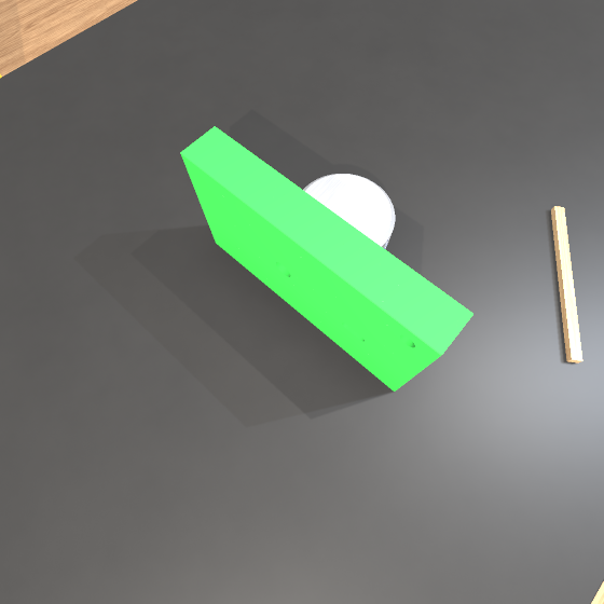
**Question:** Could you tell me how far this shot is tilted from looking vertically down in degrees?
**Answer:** 22

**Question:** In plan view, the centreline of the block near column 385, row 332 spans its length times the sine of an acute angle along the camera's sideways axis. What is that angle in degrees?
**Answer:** 48

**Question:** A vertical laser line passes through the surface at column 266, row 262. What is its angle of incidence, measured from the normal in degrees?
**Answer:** 90

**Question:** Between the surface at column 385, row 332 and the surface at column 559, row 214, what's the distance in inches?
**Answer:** 9.7

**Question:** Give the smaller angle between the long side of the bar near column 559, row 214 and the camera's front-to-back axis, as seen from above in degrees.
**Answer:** 9

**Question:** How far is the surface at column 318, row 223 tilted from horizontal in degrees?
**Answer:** 0

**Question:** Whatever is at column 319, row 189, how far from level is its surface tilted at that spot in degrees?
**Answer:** 0

